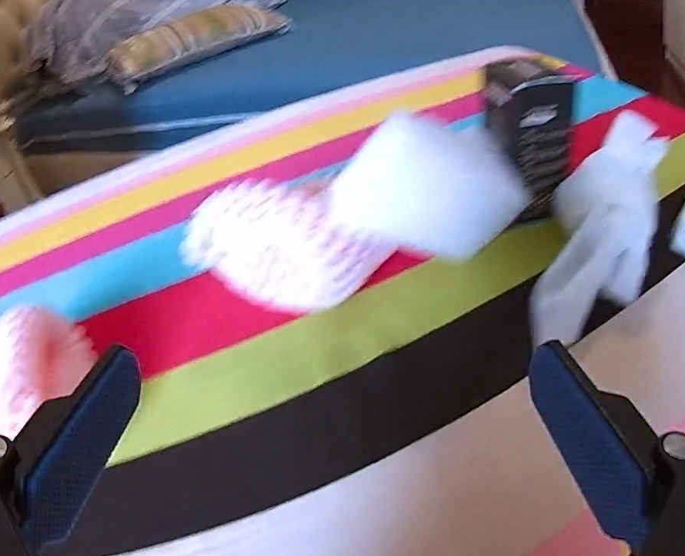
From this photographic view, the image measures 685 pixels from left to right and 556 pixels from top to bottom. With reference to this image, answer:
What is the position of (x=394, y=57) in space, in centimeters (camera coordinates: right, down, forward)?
(11.7, -48.4, 96.4)

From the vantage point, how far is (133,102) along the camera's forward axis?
1.20 meters

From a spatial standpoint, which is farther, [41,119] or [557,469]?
[41,119]

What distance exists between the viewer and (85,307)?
0.28m

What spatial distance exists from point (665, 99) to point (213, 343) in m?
2.66

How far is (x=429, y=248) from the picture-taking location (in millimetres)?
226

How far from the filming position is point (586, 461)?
8.1 centimetres

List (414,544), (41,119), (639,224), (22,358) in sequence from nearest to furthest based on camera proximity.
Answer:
(414,544) < (22,358) < (639,224) < (41,119)

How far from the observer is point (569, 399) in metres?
0.09

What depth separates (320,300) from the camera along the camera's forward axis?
0.23 meters

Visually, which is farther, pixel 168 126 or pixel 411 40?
pixel 168 126

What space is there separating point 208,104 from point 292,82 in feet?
0.82

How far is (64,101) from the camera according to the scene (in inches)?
53.79

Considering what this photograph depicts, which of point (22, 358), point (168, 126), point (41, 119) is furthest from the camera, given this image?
point (41, 119)

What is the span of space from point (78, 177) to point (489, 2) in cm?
156.4

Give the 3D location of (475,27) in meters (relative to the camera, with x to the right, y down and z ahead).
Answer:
(0.353, -0.644, 1.080)

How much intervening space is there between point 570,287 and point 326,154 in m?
0.23

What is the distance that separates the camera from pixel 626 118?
0.712 ft

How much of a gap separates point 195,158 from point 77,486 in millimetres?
377

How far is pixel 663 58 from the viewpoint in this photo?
238.7 cm

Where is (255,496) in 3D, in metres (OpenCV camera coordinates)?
(-0.033, 0.087, 0.170)

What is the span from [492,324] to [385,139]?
9.7 centimetres

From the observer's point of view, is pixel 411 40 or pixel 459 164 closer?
pixel 459 164
